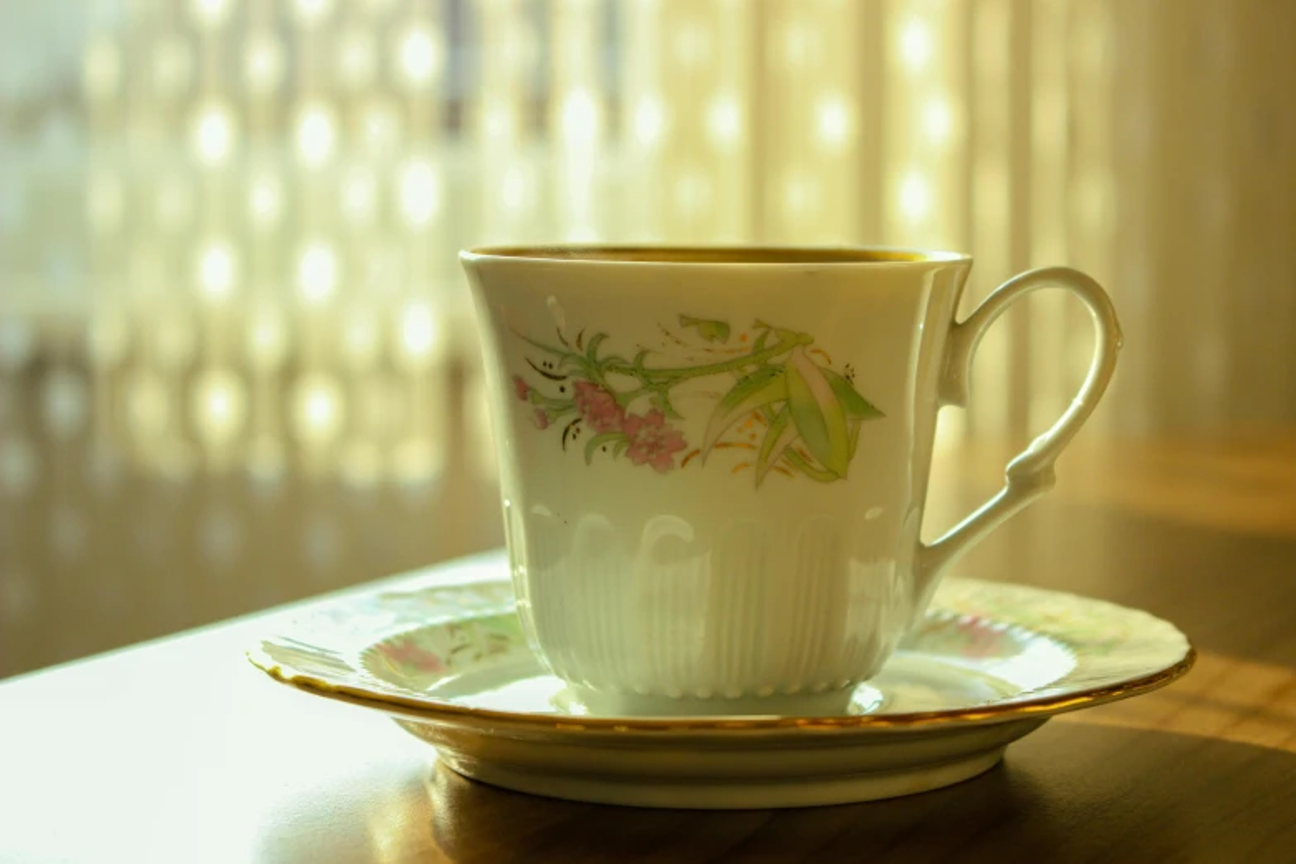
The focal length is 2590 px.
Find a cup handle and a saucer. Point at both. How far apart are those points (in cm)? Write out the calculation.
Cup handle: pixel (1040, 449), depth ≈ 41.5 cm
Saucer: pixel (719, 760), depth ≈ 35.6 cm
Difference in the image plane ≈ 6.8 cm
Depth difference = 41.5 - 35.6 = 5.9 cm
Distance = sqrt(difference in the image plane^2 + depth difference^2) = sqrt(6.8^2 + 5.9^2) = 9.0 cm
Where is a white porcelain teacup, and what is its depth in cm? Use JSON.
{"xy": [735, 460], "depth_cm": 38.7}
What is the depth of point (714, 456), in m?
0.39
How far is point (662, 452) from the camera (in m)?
0.39
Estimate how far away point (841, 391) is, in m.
0.39
